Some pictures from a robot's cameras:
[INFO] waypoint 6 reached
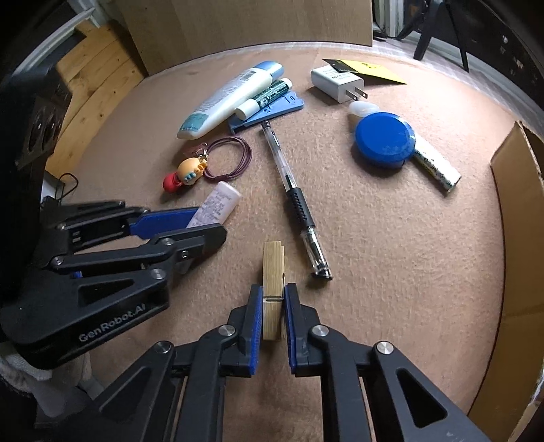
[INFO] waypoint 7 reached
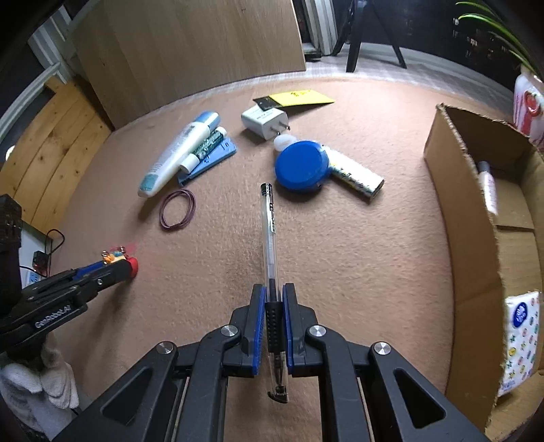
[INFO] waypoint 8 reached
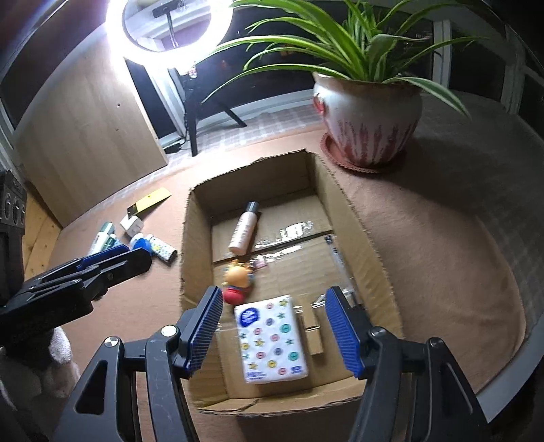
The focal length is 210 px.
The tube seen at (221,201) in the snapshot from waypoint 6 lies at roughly 0.14 m from the camera.
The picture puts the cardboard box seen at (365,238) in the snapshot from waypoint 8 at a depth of 0.17 m.
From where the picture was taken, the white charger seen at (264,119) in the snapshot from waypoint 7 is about 0.21 m away.
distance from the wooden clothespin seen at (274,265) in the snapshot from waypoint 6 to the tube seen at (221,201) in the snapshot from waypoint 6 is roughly 0.06 m
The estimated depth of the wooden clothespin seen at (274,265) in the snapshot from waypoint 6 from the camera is 0.12 m.
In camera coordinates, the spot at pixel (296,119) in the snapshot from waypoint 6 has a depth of 0.18 m.
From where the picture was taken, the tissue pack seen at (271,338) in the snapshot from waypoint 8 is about 0.16 m away.
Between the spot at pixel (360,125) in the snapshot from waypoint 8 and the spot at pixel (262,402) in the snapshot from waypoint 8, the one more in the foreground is the spot at pixel (262,402) in the snapshot from waypoint 8.
